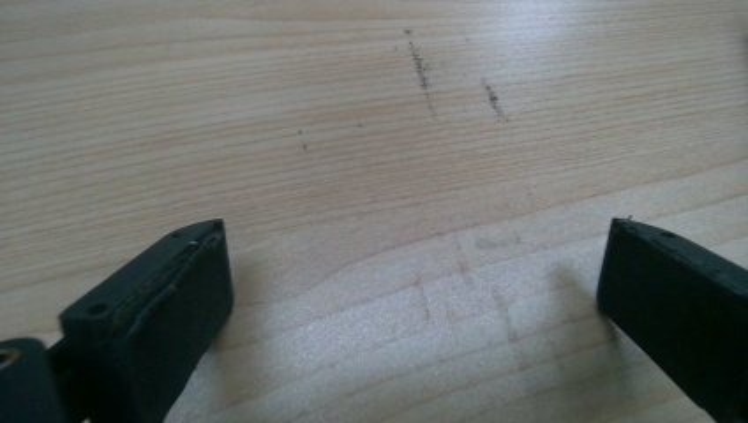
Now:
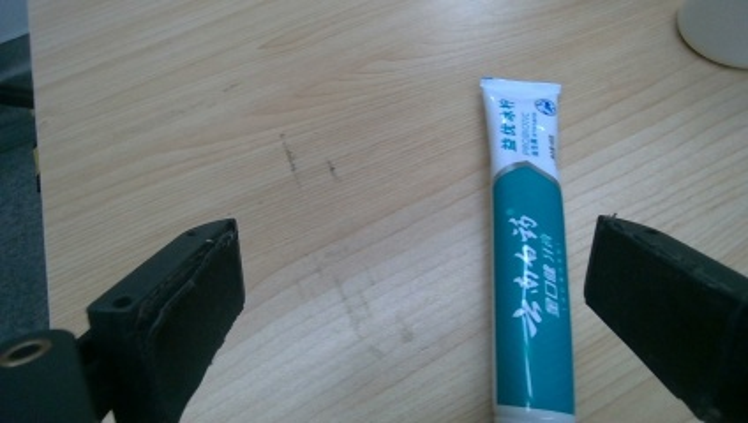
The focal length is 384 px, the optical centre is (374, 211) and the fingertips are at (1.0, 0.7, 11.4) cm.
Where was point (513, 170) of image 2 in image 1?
out of view
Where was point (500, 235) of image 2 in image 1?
out of view
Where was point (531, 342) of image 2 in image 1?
out of view
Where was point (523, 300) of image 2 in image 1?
out of view
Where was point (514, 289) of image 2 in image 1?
out of view
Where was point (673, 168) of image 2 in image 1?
out of view
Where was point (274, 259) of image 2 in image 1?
[376, 230]
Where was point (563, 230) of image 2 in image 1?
out of view
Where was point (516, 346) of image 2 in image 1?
out of view
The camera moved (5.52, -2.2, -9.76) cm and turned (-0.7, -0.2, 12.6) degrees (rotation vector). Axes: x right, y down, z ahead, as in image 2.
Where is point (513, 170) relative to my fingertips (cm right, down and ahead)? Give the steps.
Same point in image 1: out of view, so can't triangulate
Estimated depth ~ 18.9 cm
Right of the camera = (x - centre x) * depth / focal length = (513 - 374) * 18.9 / 384 = 6.8 cm
Down from the camera = (y - centre y) * depth / focal length = (170 - 211) * 18.9 / 384 = -2.0 cm
From the fingertips = (right, down, depth) - fingertips = (6.8, -2.0, 18.9) - (1.0, 0.7, 11.4) = (5.8, -2.7, 7.5) cm
Between the fingers? no
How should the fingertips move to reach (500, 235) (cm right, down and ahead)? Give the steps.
Same point in image 1: out of view, so can't triangulate
Estimated depth ~ 17.6 cm
Right of the camera = (x - centre x) * depth / focal length = (500 - 374) * 17.6 / 384 = 5.8 cm
Down from the camera = (y - centre y) * depth / focal length = (235 - 211) * 17.6 / 384 = 1.1 cm
From the fingertips = (right, down, depth) - fingertips = (5.8, 1.1, 17.6) - (1.0, 0.7, 11.4) = (4.8, 0.4, 6.2) cm
Between the fingers? no
